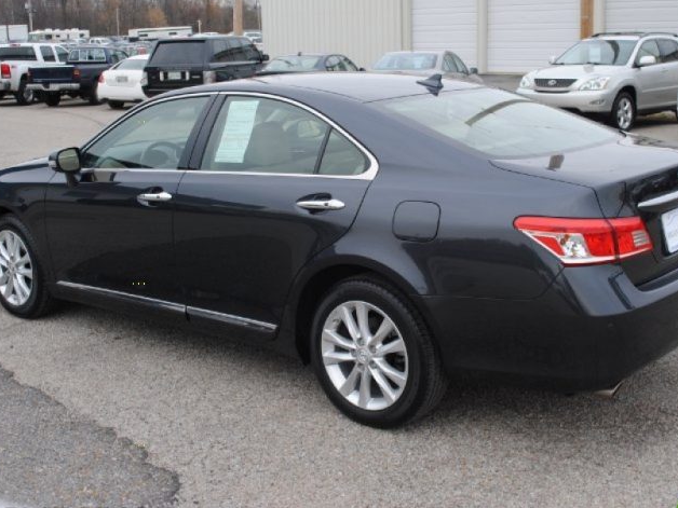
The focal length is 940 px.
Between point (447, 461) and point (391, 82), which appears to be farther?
point (391, 82)

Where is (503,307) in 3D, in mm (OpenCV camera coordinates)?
(661, 216, 3756)

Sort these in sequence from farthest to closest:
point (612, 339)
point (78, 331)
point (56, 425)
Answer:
point (78, 331)
point (56, 425)
point (612, 339)

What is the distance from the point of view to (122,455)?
4.08 m

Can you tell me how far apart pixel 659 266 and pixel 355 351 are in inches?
53.8

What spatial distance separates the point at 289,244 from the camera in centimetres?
441

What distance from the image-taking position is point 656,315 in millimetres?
3763

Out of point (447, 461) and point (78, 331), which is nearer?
point (447, 461)

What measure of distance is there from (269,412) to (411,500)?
1104 mm

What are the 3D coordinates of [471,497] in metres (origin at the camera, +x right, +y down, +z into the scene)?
(0.51, 0.93, 3.60)

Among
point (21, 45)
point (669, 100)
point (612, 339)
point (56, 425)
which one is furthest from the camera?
point (21, 45)

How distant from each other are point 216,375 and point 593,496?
218cm

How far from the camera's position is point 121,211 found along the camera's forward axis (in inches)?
205

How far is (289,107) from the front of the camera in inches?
184

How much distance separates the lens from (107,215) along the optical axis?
530cm

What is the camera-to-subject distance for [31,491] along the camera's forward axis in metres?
3.78

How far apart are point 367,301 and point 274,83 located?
1.43 meters

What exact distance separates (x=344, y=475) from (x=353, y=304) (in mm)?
774

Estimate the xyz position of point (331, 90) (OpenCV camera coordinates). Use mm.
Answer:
(-35, -826, 4691)

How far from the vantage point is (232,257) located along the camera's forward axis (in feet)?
15.3

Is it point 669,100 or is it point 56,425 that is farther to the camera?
point 669,100

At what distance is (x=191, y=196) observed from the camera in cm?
484

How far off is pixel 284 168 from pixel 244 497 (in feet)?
5.39
